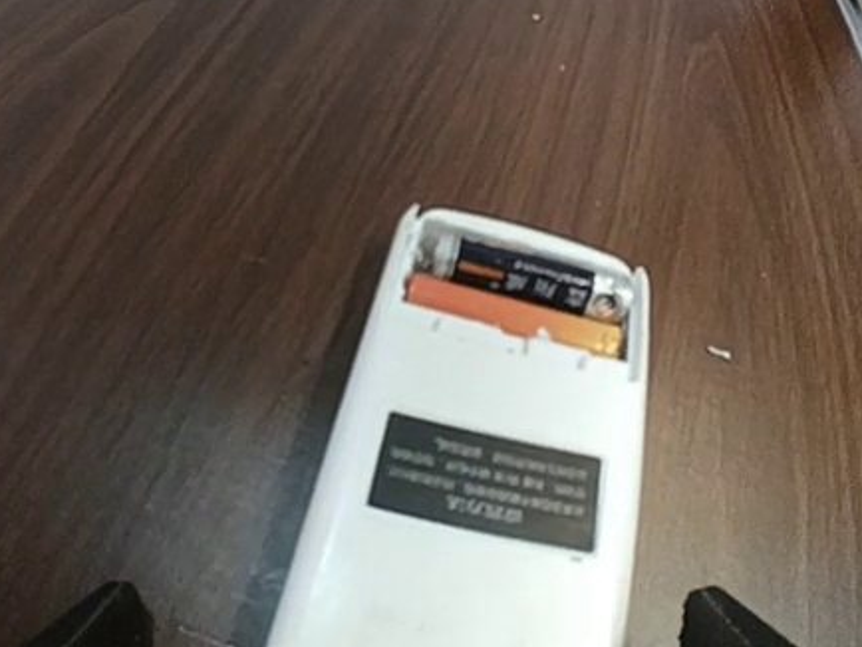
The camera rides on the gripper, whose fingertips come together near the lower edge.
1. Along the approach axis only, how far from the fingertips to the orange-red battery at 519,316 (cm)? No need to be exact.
5 centimeters
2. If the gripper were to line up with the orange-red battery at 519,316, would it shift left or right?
right
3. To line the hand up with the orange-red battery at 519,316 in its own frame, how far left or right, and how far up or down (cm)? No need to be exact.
2 centimeters right, 3 centimeters up
